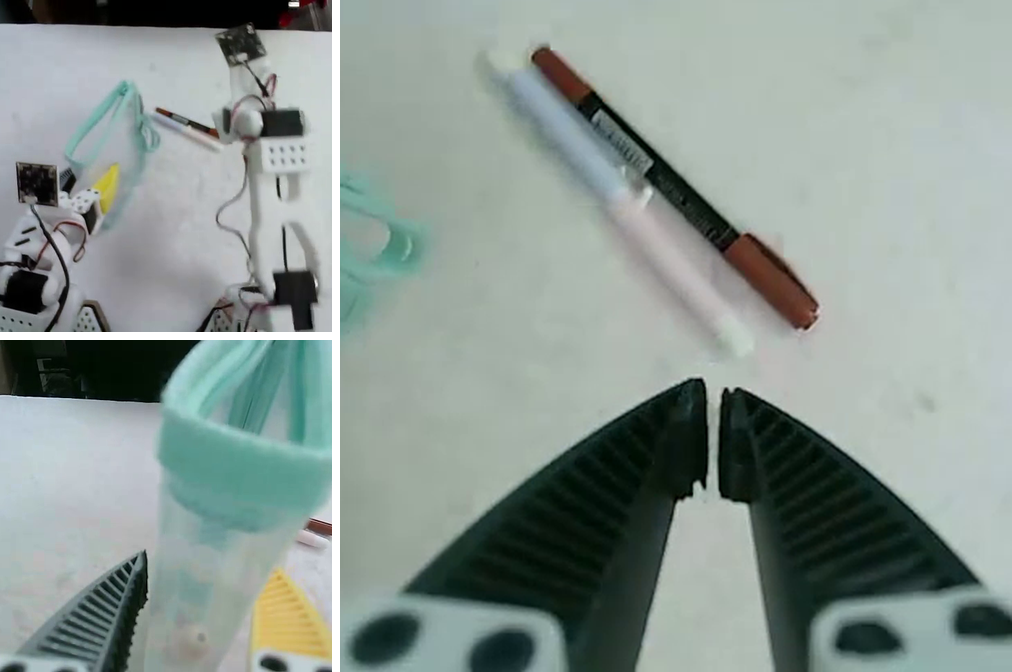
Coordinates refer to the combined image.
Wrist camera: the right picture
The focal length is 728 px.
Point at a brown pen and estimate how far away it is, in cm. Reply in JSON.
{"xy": [676, 193], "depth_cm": 28.5}
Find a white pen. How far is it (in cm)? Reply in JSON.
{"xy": [621, 204], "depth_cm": 28.1}
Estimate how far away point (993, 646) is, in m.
0.075
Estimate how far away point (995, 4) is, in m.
0.322
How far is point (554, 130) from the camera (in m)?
0.282
